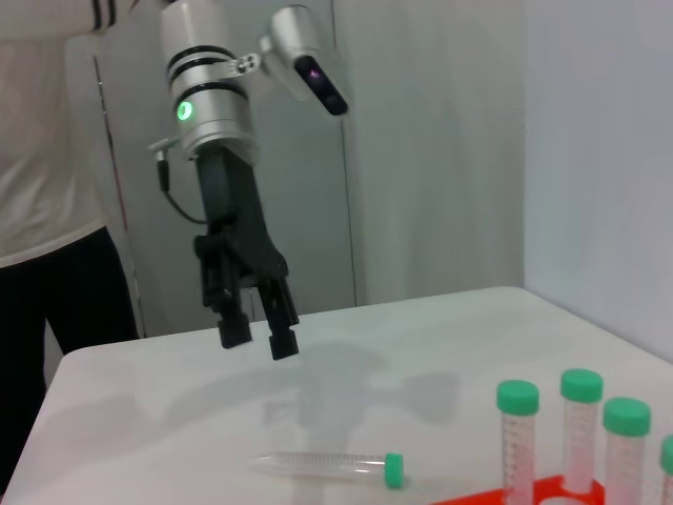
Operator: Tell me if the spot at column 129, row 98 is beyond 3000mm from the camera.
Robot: no
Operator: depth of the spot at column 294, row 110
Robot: The spot at column 294, row 110 sits about 207.1cm away.
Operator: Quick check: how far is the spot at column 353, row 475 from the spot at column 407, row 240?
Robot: Looks like 114.3cm.
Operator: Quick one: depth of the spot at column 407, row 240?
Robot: About 160.9cm.
